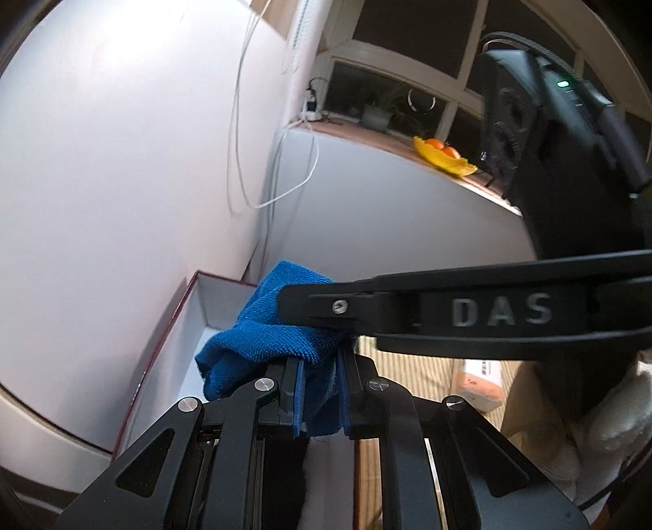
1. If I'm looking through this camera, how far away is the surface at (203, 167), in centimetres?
22.5 centimetres
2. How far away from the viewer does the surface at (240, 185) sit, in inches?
14.8 inches
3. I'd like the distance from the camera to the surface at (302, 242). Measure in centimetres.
71.6 centimetres
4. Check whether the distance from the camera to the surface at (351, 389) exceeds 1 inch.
Yes
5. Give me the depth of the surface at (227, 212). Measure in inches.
13.8 inches
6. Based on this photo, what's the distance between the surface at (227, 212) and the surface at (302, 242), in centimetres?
37.6 centimetres
